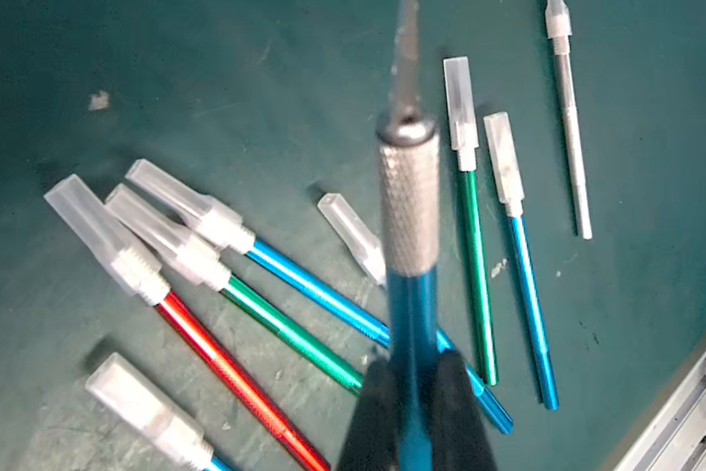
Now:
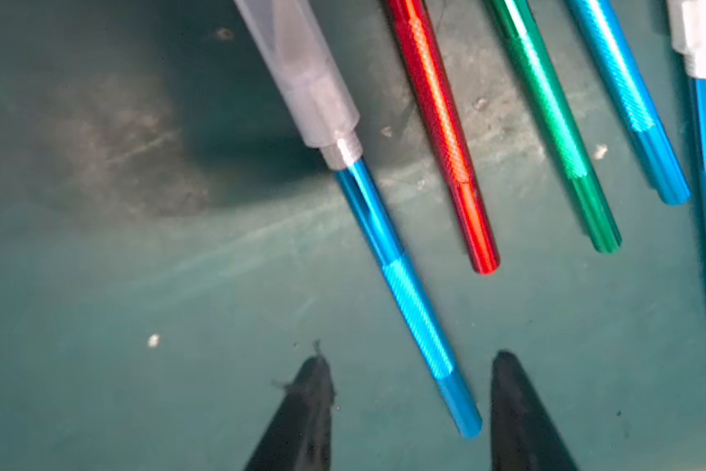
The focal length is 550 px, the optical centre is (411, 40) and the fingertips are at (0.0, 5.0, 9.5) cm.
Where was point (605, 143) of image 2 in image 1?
[364, 353]
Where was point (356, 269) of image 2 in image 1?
out of view
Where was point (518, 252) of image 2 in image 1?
[341, 451]
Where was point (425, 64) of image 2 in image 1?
[233, 375]
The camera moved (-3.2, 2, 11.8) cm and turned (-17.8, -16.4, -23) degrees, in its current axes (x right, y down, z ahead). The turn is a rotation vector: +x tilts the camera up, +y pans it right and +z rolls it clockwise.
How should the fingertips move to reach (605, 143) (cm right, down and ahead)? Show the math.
Same point in image 1: (364, 353)
Lens distortion: small
Without the rotation = (364, 353) rotated by (17.8, 16.4, 23) degrees = (442, 149)
Shift in x = 442 - 605 = -163 px
Pixels from centre = 442 - 411 = 31 px
Depth = (focal length · move right - pixels from centre · move ahead) / shift = (550 · (-3.2) - 31 · 11.8) / (-163) = (-1760 - 365.8) / (-163) = -2125.8 / (-163) = 13.0 cm
Right of the camera ≈ 4.6 cm
Down from the camera ≈ 2.3 cm
Offset = (right, down, depth) - fingertips = (4.6, 2.3, 13.0) - (0.0, 5.0, 9.5) = (4.6, -2.7, 3.5) cm
Is that point where the fingertips would close? no
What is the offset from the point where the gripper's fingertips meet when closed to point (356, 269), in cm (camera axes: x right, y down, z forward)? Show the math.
Same point in image 1: out of view, so can't triangulate
Depth by eye ≈ 13.6 cm
Right of the camera ≈ -1.3 cm
Down from the camera ≈ 5.3 cm
Offset = (right, down, depth) - fingertips = (-1.3, 5.3, 13.6) - (0.0, 5.0, 9.5) = (-1.3, 0.3, 4.1) cm
Is that point where the fingertips would close? no
